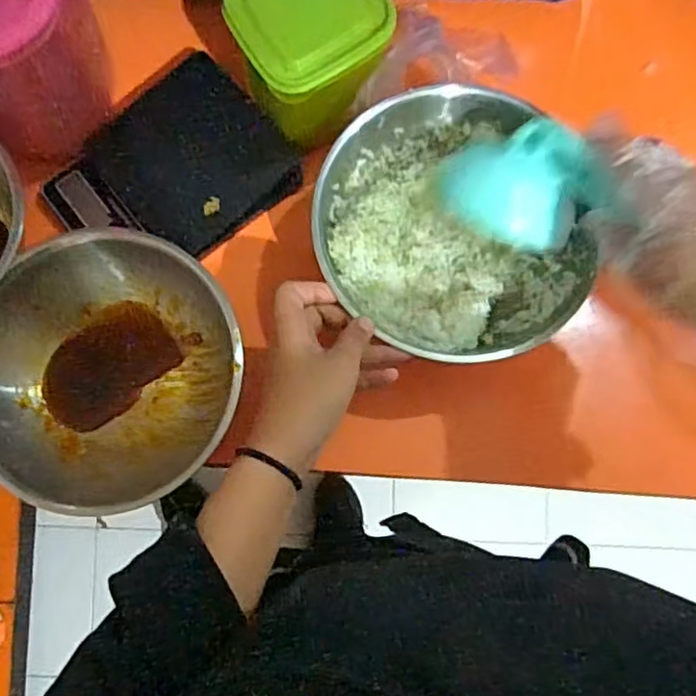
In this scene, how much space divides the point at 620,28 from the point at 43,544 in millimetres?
1216

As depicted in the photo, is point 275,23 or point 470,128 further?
point 470,128

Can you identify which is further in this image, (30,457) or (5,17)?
(30,457)

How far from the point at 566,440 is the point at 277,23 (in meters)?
0.366

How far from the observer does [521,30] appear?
587 millimetres

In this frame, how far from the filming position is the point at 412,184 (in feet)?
1.659

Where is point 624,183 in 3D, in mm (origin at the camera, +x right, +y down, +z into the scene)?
(151, -89, 391)

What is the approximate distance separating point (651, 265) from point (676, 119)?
0.279 metres

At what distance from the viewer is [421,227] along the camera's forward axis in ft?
1.662

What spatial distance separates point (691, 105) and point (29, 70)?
525mm

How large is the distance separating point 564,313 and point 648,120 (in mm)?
229

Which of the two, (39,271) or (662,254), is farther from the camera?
(39,271)

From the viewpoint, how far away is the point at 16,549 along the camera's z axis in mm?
1127

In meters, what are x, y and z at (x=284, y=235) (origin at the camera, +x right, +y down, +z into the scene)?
(-0.054, -0.090, 0.536)

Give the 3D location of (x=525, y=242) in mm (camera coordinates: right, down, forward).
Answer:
(113, -67, 445)

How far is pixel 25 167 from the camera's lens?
1.642ft

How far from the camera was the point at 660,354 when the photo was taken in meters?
0.540

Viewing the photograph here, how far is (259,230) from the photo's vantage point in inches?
20.85

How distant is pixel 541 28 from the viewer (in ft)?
1.934

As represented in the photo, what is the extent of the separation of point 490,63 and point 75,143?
0.347 metres

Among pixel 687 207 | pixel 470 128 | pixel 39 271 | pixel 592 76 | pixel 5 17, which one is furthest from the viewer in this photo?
pixel 592 76

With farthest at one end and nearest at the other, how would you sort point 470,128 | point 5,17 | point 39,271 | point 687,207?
point 470,128 → point 39,271 → point 5,17 → point 687,207

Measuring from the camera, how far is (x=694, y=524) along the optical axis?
1304mm
